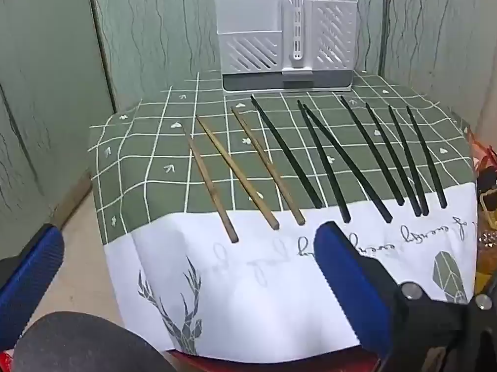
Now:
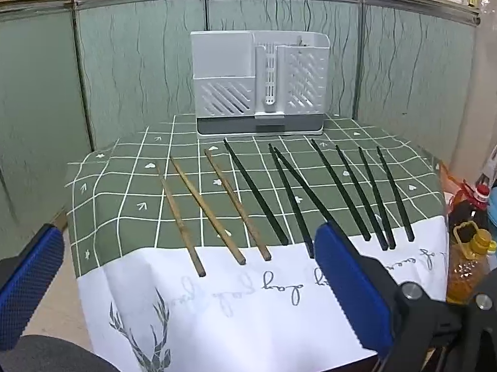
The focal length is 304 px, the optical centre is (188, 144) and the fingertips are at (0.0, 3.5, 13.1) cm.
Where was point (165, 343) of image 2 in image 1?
[196, 313]
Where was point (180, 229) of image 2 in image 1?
[210, 192]
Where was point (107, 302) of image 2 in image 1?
[136, 270]
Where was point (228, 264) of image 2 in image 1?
[261, 229]
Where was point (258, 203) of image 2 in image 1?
[289, 163]
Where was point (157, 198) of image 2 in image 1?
[185, 159]
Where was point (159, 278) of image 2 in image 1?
[190, 245]
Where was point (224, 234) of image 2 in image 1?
[256, 197]
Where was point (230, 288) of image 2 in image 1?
[264, 255]
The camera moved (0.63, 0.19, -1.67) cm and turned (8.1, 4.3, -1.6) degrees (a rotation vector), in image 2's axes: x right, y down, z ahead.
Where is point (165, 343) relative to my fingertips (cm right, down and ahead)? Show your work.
In image 1: (196, 313)
Lens distortion: too large to triangulate
Depth ≈ 24.3 cm
Right of the camera ≈ -2.1 cm
Down from the camera ≈ 18.9 cm
From the fingertips = (right, down, depth) - fingertips = (-2.1, 18.9, 24.3) - (0.0, 3.5, 13.1) = (-2.1, 15.4, 11.2) cm
Between the fingers? no
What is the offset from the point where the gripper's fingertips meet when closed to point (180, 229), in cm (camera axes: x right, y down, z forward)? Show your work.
In image 1: (210, 192)
Lens distortion: small
With the camera's turn undone = (210, 192) rotated by (-8.1, -4.3, 1.6) degrees = (185, 237)
Shift in y = 237 - 229 = 8 px, too small to triangulate
Depth ≈ 32.7 cm
Right of the camera ≈ -0.8 cm
Down from the camera ≈ 9.4 cm
From the fingertips = (right, down, depth) - fingertips = (-0.8, 9.4, 32.7) - (0.0, 3.5, 13.1) = (-0.8, 5.9, 19.6) cm
Between the fingers? no
